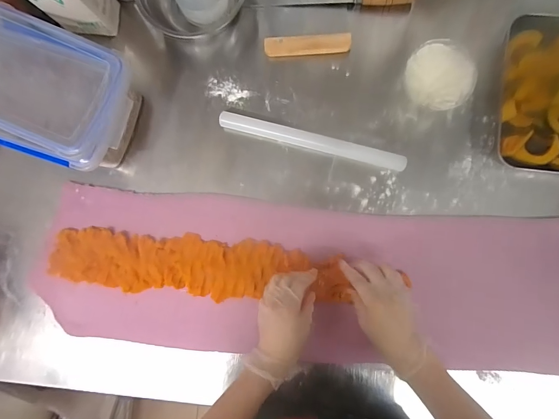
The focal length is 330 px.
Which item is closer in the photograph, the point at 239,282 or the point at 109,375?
the point at 239,282

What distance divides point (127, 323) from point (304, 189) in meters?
0.381

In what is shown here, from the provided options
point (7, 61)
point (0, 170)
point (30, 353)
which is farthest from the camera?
point (0, 170)

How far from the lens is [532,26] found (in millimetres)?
513

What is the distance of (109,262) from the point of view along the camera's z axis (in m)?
0.580

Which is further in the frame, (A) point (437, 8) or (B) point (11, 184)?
(B) point (11, 184)

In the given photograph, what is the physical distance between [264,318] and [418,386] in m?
0.223

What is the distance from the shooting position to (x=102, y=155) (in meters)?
0.528

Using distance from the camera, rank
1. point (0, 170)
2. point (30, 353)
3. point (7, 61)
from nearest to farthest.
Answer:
point (7, 61) → point (30, 353) → point (0, 170)

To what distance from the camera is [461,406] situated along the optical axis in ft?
1.304

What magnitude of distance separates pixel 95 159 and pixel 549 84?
2.360 ft

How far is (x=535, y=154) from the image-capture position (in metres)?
0.530

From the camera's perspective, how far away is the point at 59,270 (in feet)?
1.906

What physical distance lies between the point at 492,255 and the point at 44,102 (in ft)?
2.507

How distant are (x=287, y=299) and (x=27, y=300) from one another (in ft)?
1.584

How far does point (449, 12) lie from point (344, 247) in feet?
1.604

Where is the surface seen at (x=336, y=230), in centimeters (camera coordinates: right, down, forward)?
(9.9, 3.7, 57.1)

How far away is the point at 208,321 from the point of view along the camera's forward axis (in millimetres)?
568

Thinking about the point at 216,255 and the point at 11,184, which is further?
the point at 11,184

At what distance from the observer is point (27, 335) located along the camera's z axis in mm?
600

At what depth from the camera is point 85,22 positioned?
56.8 centimetres

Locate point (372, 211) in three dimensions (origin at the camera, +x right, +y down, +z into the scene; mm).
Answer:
(161, 4, 562)

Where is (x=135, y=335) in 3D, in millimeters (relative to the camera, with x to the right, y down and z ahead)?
(-245, 216, 573)
